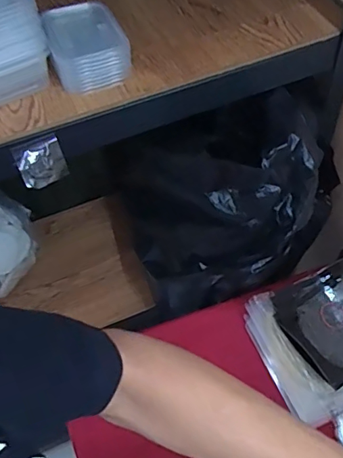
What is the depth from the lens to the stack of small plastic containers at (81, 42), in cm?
57.1
